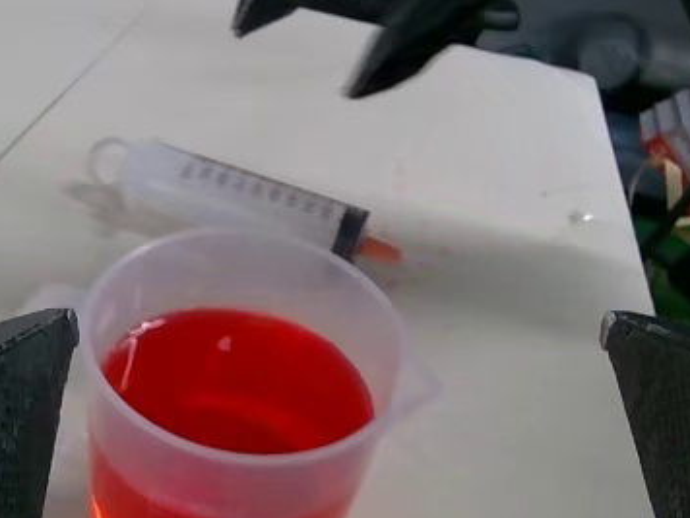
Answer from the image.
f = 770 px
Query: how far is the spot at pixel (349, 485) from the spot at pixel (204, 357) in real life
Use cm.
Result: My estimate is 6.6 cm.
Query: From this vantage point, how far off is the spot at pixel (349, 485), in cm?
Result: Approximately 20.7 cm.
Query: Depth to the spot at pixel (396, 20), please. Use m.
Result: Looks like 0.283 m.
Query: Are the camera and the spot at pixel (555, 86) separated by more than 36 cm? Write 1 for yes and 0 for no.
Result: 1
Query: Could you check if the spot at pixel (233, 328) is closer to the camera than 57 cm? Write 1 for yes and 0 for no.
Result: 1
